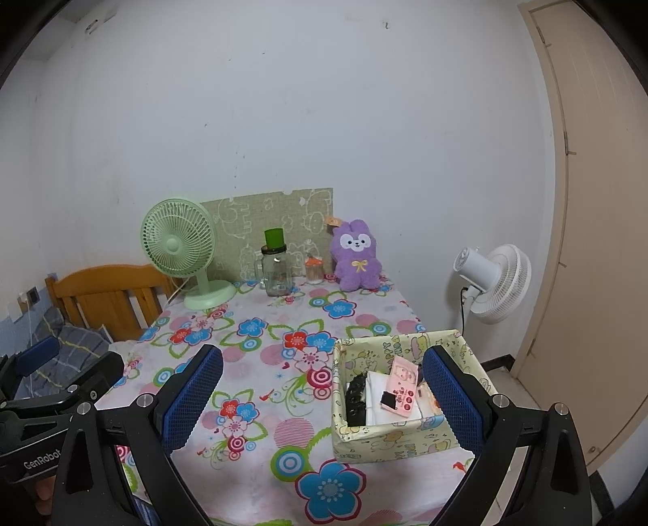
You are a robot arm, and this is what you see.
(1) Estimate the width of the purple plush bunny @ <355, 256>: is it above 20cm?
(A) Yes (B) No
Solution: (B) No
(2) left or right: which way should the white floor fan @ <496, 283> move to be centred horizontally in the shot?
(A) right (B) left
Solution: (B) left
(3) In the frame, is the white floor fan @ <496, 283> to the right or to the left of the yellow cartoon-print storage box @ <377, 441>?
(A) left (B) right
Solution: (B) right
